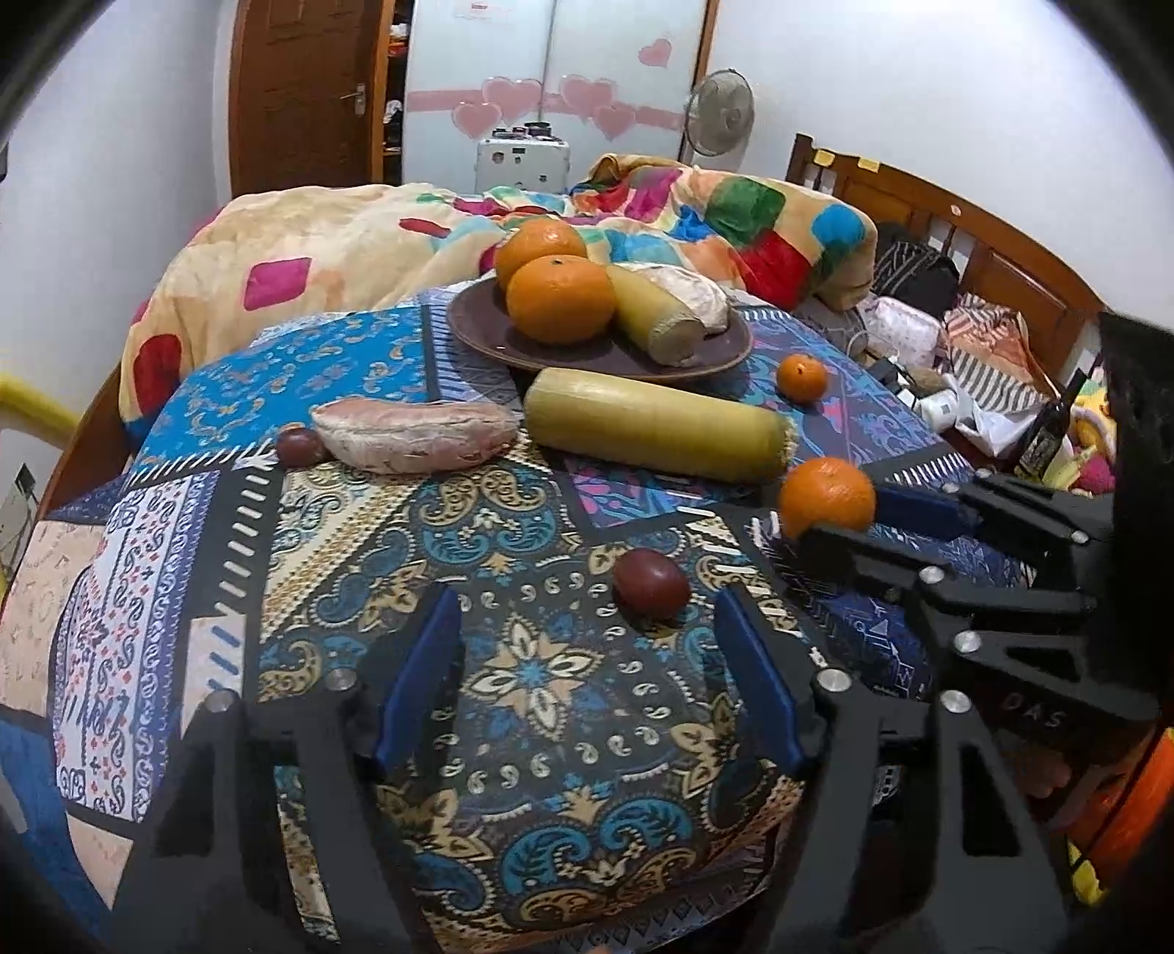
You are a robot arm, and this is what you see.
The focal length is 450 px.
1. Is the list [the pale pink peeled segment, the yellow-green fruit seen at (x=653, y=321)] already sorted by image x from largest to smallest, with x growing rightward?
No
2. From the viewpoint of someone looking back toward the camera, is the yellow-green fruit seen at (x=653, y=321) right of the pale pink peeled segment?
No
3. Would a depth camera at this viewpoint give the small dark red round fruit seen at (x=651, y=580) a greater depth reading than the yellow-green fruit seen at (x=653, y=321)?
No
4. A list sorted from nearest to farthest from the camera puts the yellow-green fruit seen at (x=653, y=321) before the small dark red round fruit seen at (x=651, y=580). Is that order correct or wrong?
Wrong
